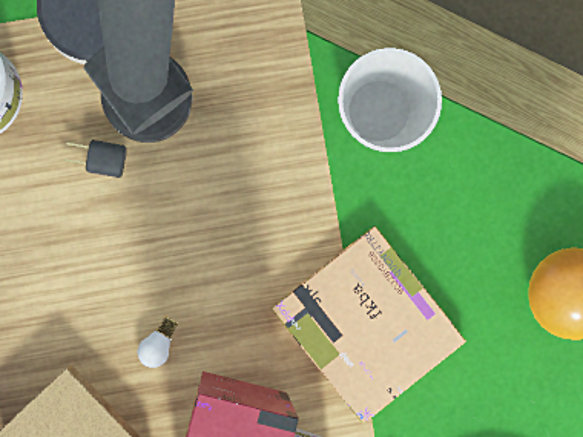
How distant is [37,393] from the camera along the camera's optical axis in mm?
1220

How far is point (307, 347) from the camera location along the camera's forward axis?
1.209 meters

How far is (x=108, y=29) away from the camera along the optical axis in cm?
83.7

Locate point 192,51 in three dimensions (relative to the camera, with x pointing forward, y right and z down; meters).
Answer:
(1.232, -0.078, -0.132)

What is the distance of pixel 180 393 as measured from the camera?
4.018 feet

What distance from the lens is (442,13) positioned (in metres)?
2.077

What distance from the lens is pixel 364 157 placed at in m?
1.238

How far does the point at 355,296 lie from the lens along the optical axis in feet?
3.976

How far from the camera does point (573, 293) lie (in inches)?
46.29

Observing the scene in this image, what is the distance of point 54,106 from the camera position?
1226 millimetres
